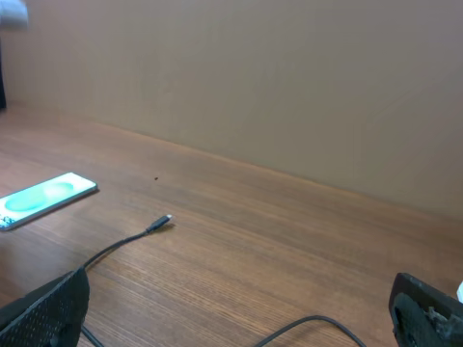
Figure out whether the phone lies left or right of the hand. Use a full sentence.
Horizontally, the phone is offset from the gripper to the left.
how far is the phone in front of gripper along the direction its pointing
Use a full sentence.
Depth-wise, along the approach, the phone lies in front of the fingers by 28.3 centimetres.
